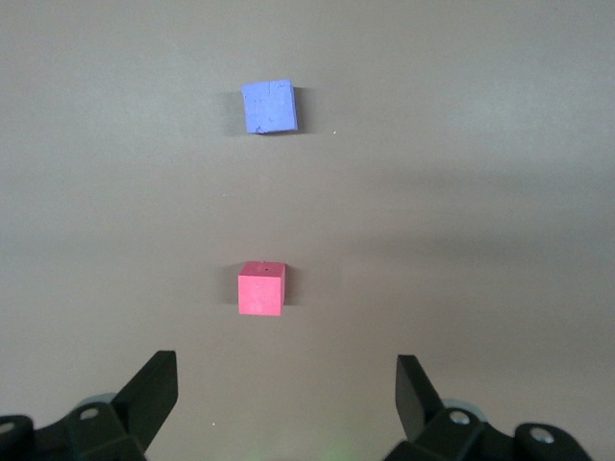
Viewing the camera frame correctly, on which side of the gripper is the red-pink cube at (x=261, y=289), right or left? Answer: Left.
If this photo were turned upside down, which would then appear lower in it: the purple cube at (x=270, y=107) or the red-pink cube at (x=261, y=289)? Answer: The purple cube.
